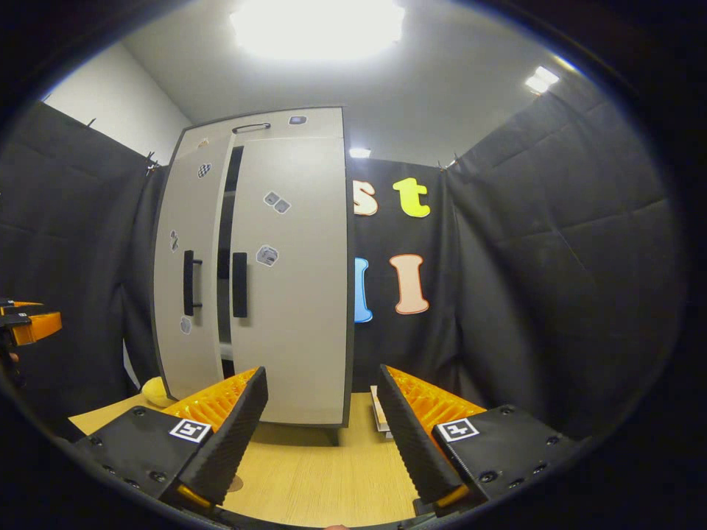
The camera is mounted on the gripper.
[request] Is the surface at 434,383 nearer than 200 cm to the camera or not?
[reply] Yes
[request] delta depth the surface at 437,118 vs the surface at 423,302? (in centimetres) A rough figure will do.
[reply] ~72 cm
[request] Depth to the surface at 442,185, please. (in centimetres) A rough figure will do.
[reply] ~131 cm
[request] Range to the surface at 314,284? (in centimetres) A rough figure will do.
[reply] ~48 cm
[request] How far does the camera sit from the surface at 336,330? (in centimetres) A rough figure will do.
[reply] ~48 cm
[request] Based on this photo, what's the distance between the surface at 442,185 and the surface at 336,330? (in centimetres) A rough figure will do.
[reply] ~123 cm
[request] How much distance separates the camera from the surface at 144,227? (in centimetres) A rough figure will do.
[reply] ~92 cm
